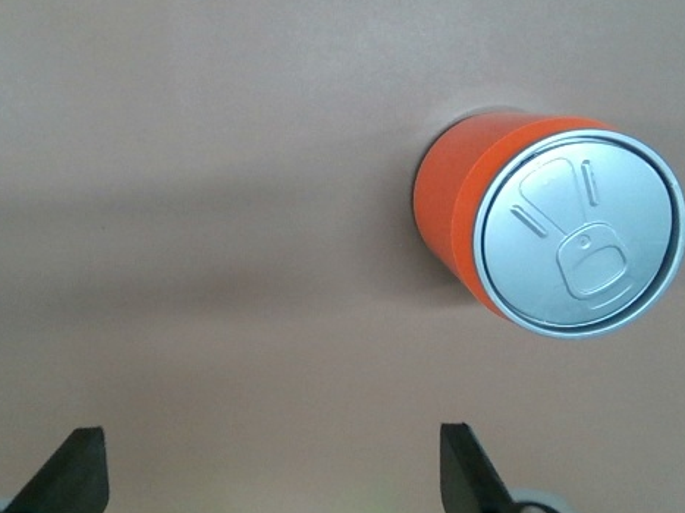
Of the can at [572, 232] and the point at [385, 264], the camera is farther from the point at [385, 264].
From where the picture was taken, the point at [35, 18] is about 556 millimeters away.
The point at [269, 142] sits 606 millimeters from the camera.
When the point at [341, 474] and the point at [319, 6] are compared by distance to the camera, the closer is the point at [319, 6].
